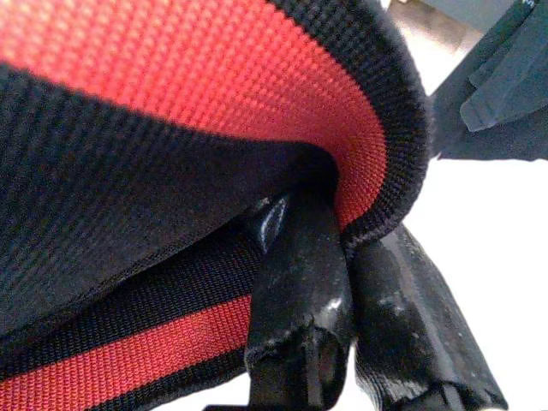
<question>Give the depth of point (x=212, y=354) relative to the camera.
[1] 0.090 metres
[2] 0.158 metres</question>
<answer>1</answer>
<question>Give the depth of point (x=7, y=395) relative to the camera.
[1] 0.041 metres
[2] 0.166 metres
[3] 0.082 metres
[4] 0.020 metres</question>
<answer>3</answer>
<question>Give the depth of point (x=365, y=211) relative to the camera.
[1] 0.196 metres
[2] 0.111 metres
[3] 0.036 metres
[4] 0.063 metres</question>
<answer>4</answer>
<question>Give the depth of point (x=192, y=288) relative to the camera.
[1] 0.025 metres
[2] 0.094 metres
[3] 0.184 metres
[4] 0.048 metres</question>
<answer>2</answer>
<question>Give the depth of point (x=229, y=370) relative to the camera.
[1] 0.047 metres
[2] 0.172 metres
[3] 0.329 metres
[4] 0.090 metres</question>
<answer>4</answer>
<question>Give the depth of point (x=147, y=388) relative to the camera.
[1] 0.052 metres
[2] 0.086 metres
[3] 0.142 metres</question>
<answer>2</answer>
